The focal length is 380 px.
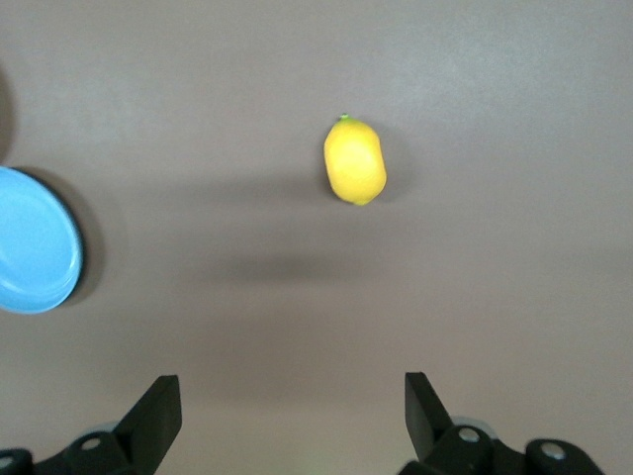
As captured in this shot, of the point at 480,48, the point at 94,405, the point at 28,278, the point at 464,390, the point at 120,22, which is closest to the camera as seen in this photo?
the point at 480,48

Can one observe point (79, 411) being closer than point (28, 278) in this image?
No

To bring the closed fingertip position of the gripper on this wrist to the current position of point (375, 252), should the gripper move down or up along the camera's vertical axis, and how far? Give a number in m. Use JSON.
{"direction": "up", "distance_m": 0.044}

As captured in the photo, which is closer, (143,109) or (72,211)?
(143,109)

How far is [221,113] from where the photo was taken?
0.429 metres

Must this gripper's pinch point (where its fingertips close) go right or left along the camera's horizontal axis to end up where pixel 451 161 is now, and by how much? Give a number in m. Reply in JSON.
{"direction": "right", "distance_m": 0.152}

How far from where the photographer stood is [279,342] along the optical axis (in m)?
0.502

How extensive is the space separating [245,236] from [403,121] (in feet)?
0.734

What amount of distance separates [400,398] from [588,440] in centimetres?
23.6

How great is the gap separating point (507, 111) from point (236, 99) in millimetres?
285

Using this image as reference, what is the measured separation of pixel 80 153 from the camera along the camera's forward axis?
0.469 m

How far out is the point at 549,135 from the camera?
384 millimetres

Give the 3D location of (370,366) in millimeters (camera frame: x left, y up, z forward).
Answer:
(-66, -164, 491)

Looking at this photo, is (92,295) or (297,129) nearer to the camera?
(297,129)

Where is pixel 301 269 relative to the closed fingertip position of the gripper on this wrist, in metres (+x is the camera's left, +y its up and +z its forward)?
(0.011, 0.022, 0.304)

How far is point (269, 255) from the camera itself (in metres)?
0.469

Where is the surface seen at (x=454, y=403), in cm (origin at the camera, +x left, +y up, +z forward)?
(-17.4, -21.0, 48.7)

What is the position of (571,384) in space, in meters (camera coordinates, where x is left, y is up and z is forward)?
(-0.303, -0.175, 0.456)

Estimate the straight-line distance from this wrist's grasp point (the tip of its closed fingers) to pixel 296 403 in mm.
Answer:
398

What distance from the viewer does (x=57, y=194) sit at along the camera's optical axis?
49.0cm

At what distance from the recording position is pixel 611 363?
441 mm

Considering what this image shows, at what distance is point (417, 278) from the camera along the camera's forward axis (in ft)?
1.470

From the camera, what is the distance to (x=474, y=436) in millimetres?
102

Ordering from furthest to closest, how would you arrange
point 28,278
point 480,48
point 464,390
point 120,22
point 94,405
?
point 94,405, point 28,278, point 464,390, point 120,22, point 480,48

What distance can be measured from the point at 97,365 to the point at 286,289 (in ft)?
1.065

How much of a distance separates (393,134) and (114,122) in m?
0.326

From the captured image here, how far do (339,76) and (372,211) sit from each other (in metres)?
0.148
